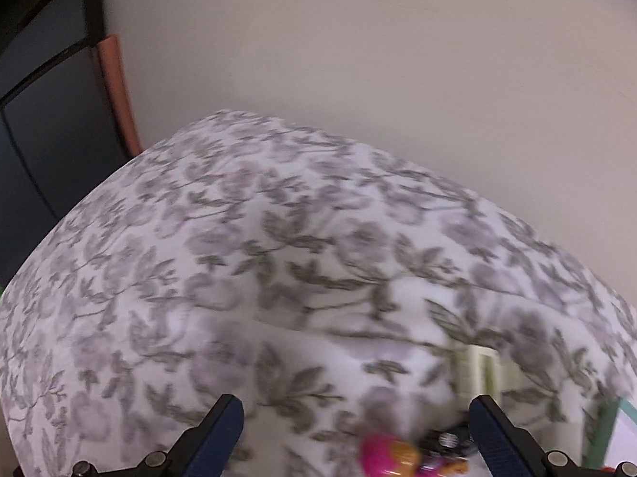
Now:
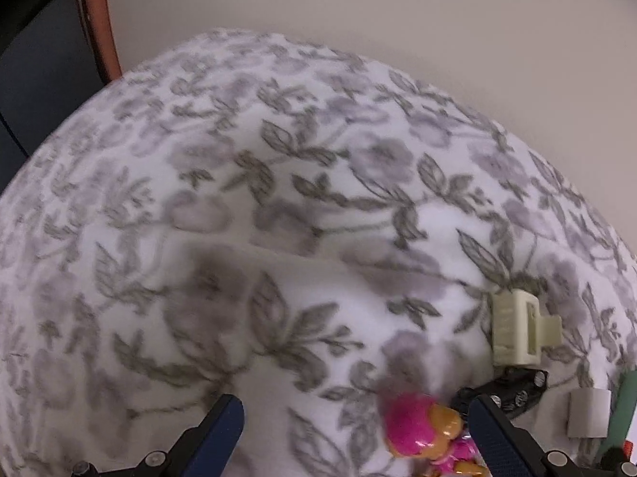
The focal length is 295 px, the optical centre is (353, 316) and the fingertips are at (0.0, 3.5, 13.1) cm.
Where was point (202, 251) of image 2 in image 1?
[218, 325]
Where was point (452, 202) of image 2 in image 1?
[421, 275]
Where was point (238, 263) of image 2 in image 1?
[246, 335]
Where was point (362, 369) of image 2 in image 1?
[343, 416]
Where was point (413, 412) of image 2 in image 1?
[387, 448]
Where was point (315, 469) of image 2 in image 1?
out of view
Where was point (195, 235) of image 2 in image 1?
[212, 312]
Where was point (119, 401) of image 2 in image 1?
[149, 438]
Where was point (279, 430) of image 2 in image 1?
[277, 463]
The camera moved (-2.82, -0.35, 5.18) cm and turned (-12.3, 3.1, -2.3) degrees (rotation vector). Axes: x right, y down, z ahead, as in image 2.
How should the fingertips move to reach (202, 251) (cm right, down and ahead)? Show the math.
In image 1: (218, 325)
Lens distortion: too large to triangulate
Depth by eye ≈ 18.2 cm
Right of the camera ≈ -10.5 cm
Down from the camera ≈ -4.5 cm
Offset = (right, down, depth) − fingertips = (-10.5, -4.5, 18.2) − (0.0, 3.5, 13.1) = (-10.5, -8.0, 5.1) cm
Is that point where the fingertips would close? no
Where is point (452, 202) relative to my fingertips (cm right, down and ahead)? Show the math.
In image 1: (421, 275)
Lens distortion: too large to triangulate
Depth by eye ≈ 23.2 cm
Right of the camera ≈ 8.5 cm
Down from the camera ≈ -9.9 cm
Offset = (right, down, depth) − fingertips = (8.5, -9.9, 23.2) − (0.0, 3.5, 13.1) = (8.5, -13.4, 10.1) cm
Is that point where the fingertips would close? no
